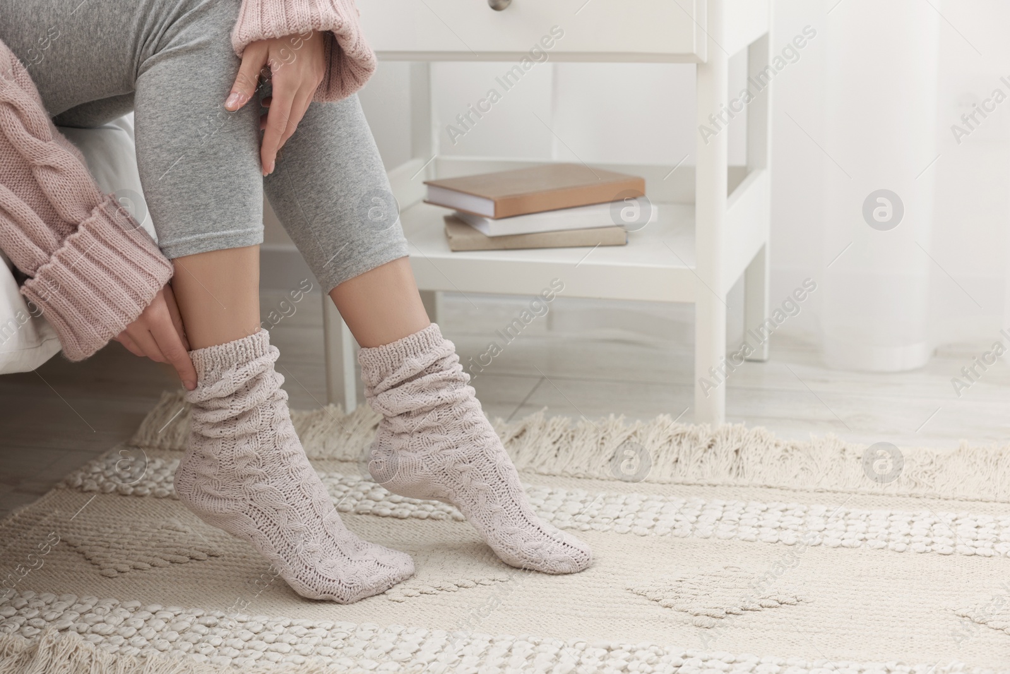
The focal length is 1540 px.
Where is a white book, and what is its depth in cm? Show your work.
Position in the image: (565, 219)
Edge pixels: (457, 217), (656, 211)
Size in the image = sqrt((656 - 457)^2 + (217 - 211)^2) = 199 px
Physical size ≈ 22.0 cm
Distance from the camera = focal length * physical size / size in the image = 1540 * 22.0 / 199 = 170.3 cm
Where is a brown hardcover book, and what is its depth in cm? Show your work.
Position in the image: (533, 190)
Edge pixels: (427, 198), (644, 182)
Size in the image = sqrt((644 - 427)^2 + (198 - 182)^2) = 218 px
Physical size ≈ 24.6 cm
Distance from the camera = focal length * physical size / size in the image = 1540 * 24.6 / 218 = 173.8 cm
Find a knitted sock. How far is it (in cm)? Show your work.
Position in the image: (272, 478)
Edge pixels: (191, 353), (351, 601)
Size in the image = sqrt((351 - 191)^2 + (601 - 353)^2) = 295 px
Physical size ≈ 25.6 cm
Distance from the camera = focal length * physical size / size in the image = 1540 * 25.6 / 295 = 133.6 cm
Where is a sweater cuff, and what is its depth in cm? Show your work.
Position in the image: (98, 280)
Edge pixels: (60, 340), (136, 223)
Size in the image = sqrt((136 - 60)^2 + (340 - 223)^2) = 140 px
Physical size ≈ 11.5 cm
Distance from the camera = focal length * physical size / size in the image = 1540 * 11.5 / 140 = 126.5 cm
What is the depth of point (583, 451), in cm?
161.8
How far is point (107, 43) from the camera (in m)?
1.285
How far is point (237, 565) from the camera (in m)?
1.423
